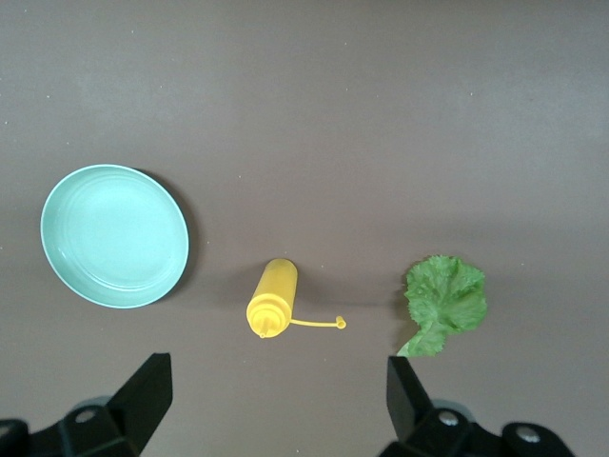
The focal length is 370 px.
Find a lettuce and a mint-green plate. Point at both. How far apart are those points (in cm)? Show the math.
Lettuce: pixel (444, 288), depth: about 51.4 cm
Mint-green plate: pixel (115, 233), depth: about 50.5 cm
Gap in the image plane: about 46.3 cm
Depth gap = 51.4 - 50.5 = 0.9 cm
Distance = sqrt(gap in the image plane^2 + depth gap^2) = sqrt(46.3^2 + 0.9^2) = 46.3 cm
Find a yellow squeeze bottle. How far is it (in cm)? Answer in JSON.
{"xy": [271, 305], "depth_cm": 37.4}
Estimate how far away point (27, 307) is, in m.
0.538
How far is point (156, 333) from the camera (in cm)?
54.5
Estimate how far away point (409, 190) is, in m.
0.493
